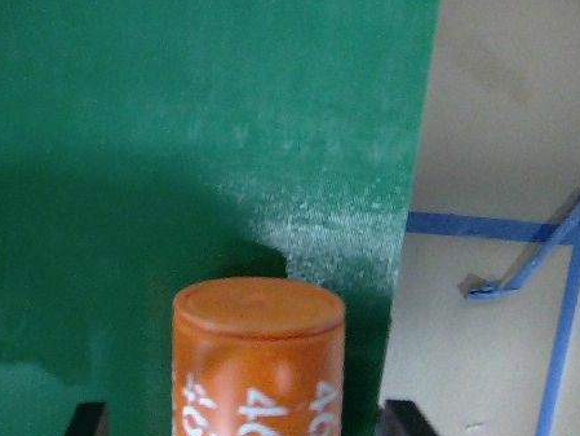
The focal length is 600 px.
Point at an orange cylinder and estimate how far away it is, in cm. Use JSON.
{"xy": [258, 340], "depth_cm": 14.3}
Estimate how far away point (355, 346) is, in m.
0.194
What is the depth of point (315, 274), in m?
0.187
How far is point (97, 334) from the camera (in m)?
0.175
